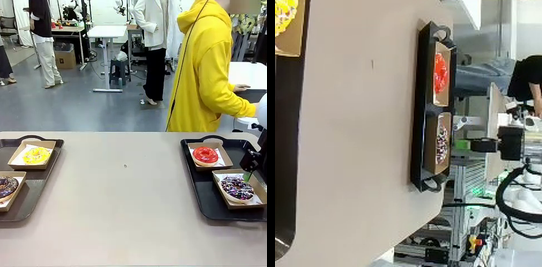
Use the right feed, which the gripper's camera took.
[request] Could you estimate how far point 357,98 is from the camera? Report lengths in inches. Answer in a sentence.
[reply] It's about 25.4 inches away.
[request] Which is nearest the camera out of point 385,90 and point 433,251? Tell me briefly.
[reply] Going with point 385,90.
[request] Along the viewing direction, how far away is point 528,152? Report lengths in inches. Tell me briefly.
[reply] 39.2 inches from the camera.
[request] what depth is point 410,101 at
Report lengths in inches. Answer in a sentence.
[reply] The depth is 34.8 inches.
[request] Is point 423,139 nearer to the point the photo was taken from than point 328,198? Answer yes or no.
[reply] No.
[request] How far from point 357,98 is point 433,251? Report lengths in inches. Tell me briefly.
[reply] Somewhere around 85.3 inches.
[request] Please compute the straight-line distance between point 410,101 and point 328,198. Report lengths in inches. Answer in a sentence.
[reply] I'd say 14.4 inches.
